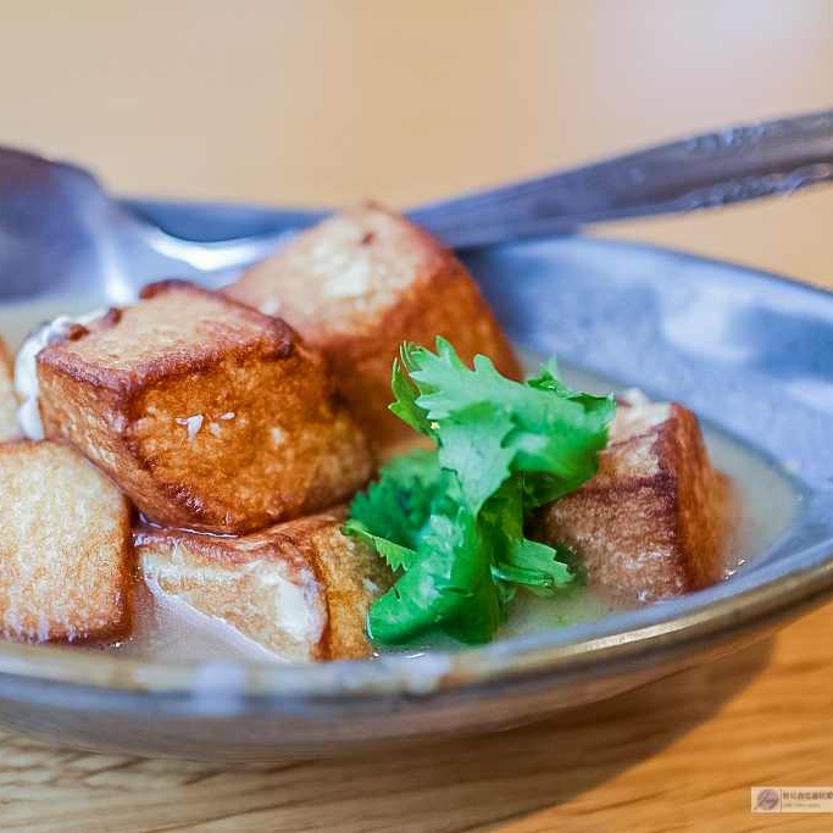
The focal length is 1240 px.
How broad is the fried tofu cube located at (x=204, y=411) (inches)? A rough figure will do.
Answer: 1 inch.
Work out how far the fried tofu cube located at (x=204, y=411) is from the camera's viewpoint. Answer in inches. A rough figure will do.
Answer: 6 inches.
